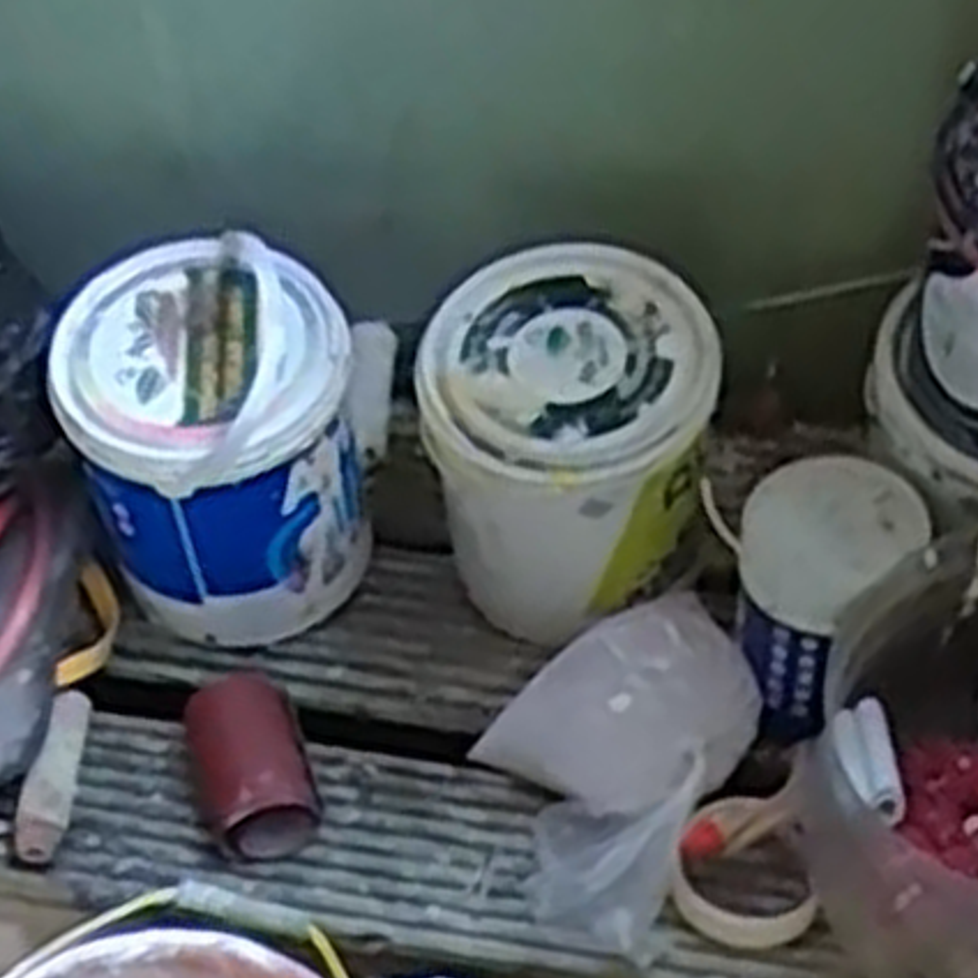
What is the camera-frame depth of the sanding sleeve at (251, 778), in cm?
112.5
